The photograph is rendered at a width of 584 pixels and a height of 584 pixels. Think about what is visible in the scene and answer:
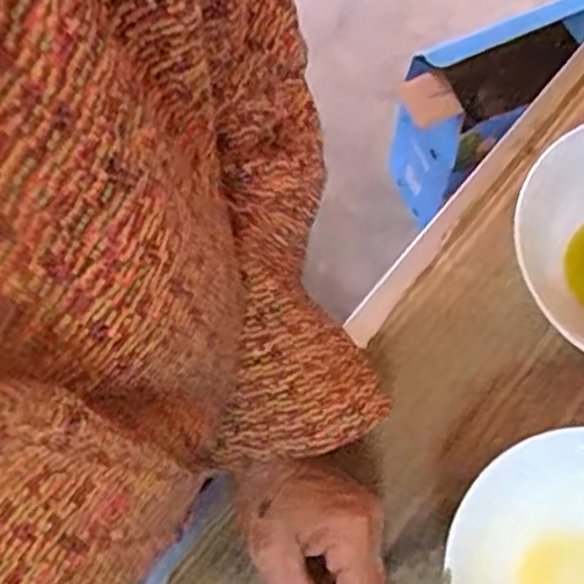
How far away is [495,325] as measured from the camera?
0.48m

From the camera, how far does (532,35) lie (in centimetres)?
104.7

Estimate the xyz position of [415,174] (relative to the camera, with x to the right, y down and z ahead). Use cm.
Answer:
(19.8, -18.7, 123.1)

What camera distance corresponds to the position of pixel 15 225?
183 millimetres

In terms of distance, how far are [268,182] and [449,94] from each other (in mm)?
702

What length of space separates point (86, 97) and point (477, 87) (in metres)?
1.00

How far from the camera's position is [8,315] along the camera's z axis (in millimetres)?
184

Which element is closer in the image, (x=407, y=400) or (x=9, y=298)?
(x=9, y=298)

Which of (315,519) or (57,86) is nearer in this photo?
(57,86)

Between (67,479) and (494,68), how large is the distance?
1.00 m

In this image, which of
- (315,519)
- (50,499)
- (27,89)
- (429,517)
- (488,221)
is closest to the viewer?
(27,89)

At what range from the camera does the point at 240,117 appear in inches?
14.22

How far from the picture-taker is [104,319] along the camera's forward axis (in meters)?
0.21

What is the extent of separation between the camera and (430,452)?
0.46m

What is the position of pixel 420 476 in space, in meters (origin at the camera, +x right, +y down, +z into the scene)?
(0.077, 0.111, 0.457)

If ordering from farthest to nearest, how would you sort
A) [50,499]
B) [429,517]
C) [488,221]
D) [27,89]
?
[488,221]
[429,517]
[50,499]
[27,89]

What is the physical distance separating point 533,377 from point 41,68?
0.37m

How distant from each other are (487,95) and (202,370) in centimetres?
93.1

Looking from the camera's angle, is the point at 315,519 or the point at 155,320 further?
the point at 315,519

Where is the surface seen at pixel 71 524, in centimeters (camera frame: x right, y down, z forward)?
(-6.7, 7.1, 23.6)

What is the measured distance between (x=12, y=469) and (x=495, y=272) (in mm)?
360

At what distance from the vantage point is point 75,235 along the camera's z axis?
0.20 meters

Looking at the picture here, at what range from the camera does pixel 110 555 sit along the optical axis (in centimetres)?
26.8
